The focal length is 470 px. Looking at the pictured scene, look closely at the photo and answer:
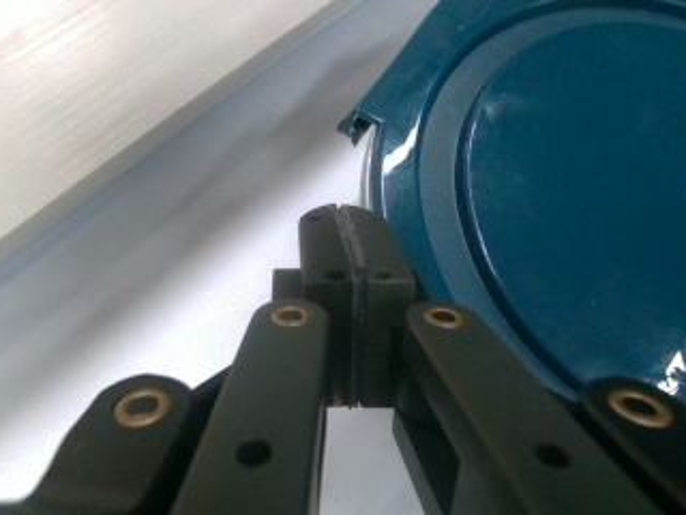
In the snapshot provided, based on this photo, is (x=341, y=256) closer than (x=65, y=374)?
Yes

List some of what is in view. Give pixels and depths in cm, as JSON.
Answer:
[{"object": "lid", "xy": [594, 194], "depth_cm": 12.8}]

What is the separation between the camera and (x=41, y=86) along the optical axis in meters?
0.160

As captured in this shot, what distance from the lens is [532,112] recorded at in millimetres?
132

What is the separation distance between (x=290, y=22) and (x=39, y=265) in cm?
13.2

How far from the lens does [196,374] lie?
147 mm

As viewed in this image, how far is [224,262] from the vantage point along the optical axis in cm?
16.2

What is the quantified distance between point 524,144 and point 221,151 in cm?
10.8

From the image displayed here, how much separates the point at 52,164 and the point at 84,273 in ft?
0.127

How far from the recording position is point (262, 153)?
0.179 m

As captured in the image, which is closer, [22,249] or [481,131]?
[481,131]

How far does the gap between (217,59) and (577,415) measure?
167 millimetres

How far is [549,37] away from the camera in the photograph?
14.0cm

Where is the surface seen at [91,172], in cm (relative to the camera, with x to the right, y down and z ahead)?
(-8.6, -2.9, 15.2)

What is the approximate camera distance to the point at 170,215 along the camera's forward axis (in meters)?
0.165

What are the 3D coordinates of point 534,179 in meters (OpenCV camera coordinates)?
(0.050, -0.021, 0.126)

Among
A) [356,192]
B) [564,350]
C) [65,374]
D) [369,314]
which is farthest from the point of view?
[356,192]

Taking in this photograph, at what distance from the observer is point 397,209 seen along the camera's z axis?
11.9 cm
